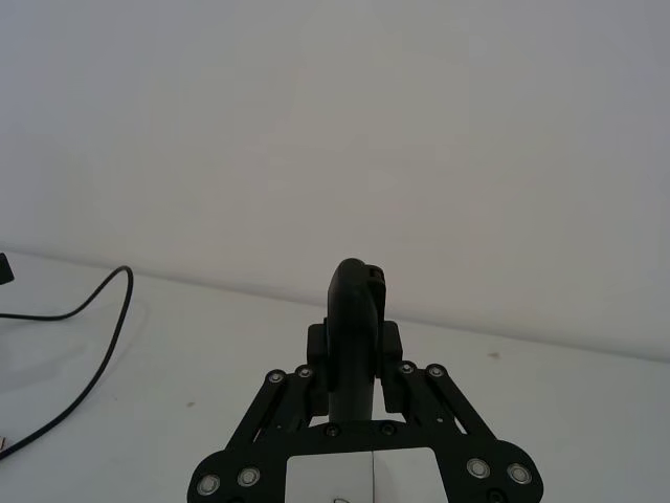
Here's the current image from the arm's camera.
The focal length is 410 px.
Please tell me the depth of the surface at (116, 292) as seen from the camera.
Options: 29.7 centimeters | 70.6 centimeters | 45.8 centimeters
45.8 centimeters

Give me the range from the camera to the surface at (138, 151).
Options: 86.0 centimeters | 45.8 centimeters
45.8 centimeters

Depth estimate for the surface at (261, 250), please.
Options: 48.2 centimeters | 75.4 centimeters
48.2 centimeters

